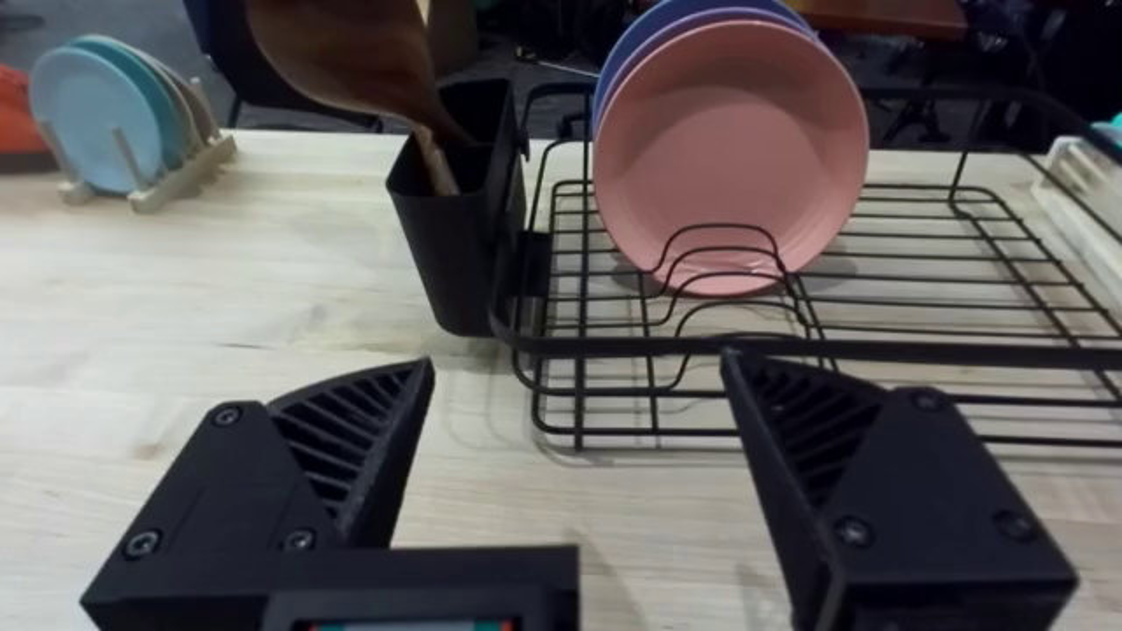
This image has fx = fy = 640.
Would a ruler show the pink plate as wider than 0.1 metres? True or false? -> True.
